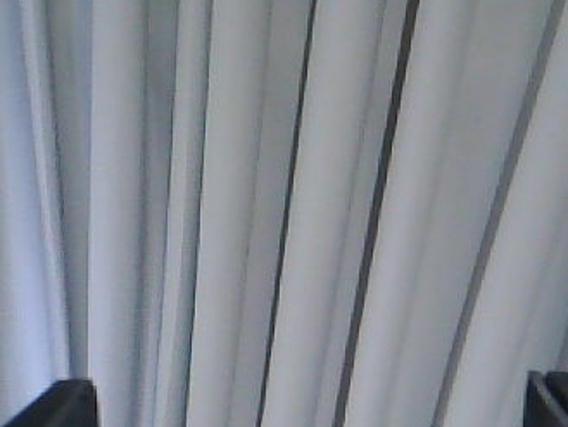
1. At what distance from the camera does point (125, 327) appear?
Depth: 114.0 cm.
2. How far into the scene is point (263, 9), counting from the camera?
It's about 92.6 cm away.
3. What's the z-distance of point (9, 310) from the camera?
About 109.1 cm from the camera.
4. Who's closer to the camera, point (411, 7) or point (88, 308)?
Point (411, 7), I think.
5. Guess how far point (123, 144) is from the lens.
It's roughly 101.4 cm from the lens.
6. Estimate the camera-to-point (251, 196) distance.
Somewhere near 103.7 cm.
